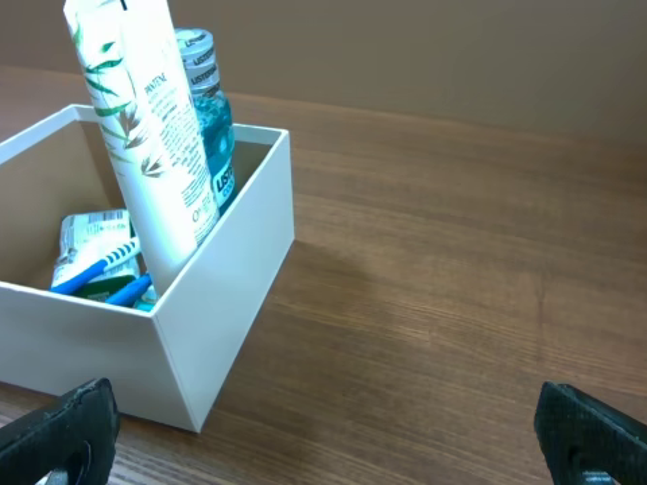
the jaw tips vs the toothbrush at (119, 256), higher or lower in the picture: Lower.
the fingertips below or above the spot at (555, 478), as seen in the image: Above.
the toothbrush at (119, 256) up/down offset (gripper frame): 7.0cm down.
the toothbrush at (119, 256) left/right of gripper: Left.
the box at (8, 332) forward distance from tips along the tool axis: 10.7cm.
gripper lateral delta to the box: 16.8cm left.
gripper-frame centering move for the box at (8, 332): 16.8cm left, 6.2cm down.
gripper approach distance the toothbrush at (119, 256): 20.9cm.
